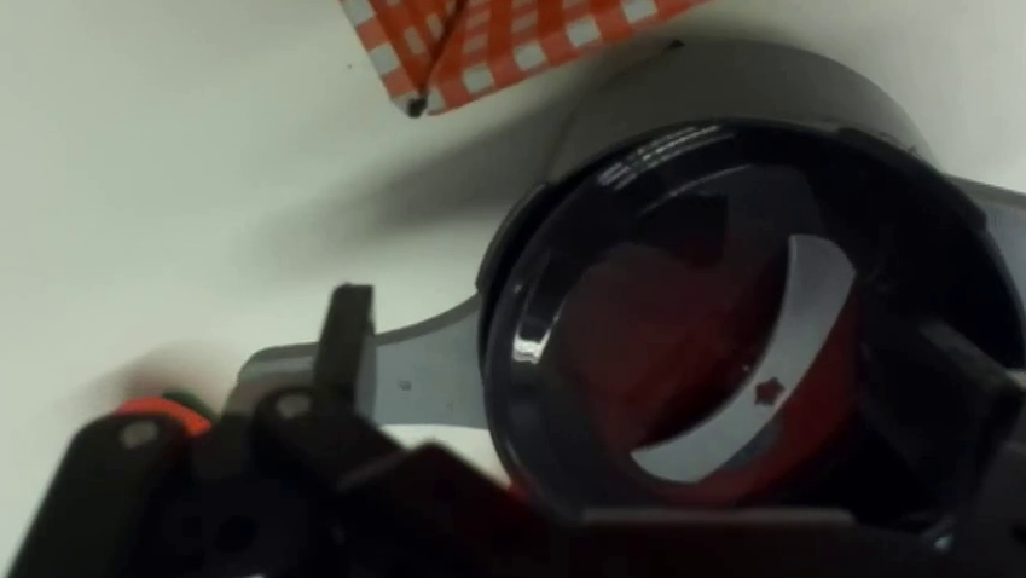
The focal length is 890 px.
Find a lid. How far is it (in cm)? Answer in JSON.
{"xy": [672, 333], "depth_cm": 19.6}
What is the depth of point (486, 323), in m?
0.20
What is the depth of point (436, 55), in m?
0.18
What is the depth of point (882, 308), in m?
0.15
